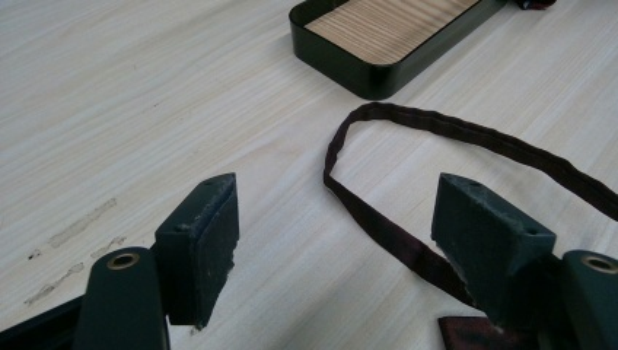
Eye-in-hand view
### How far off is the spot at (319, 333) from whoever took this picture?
14.4 cm

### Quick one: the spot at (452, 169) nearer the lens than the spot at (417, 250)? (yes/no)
No

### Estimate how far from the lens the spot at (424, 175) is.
18.9 cm

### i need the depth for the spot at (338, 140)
19.9 cm

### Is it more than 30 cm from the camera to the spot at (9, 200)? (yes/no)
No

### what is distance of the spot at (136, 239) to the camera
17.2 cm

